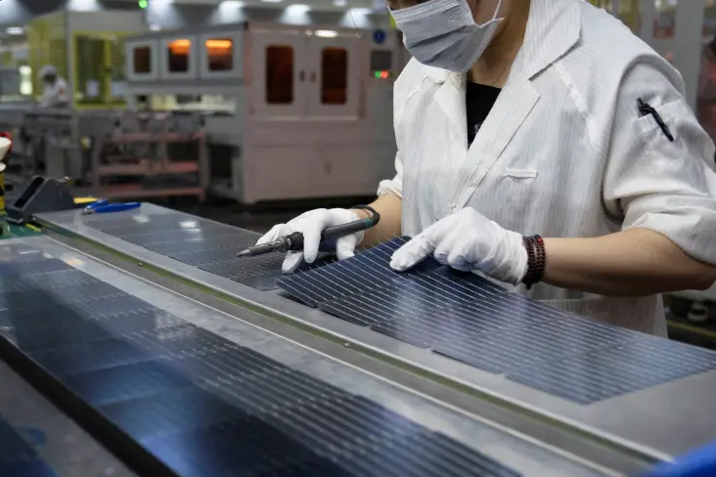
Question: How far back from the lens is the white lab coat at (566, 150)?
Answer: 4.5 feet

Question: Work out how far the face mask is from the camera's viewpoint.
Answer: 4.5 feet

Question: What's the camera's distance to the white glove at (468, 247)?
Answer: 4.1 feet

